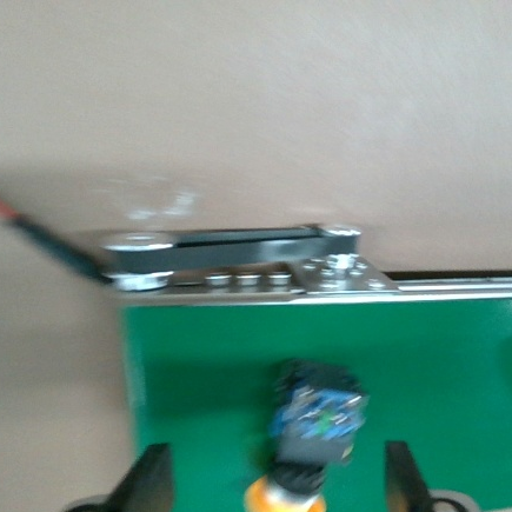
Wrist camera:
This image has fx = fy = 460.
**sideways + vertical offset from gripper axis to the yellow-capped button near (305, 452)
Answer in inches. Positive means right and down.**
(0.3, 0.9)

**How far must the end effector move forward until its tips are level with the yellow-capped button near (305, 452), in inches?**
2.1

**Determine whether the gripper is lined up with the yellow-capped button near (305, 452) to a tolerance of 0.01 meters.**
No

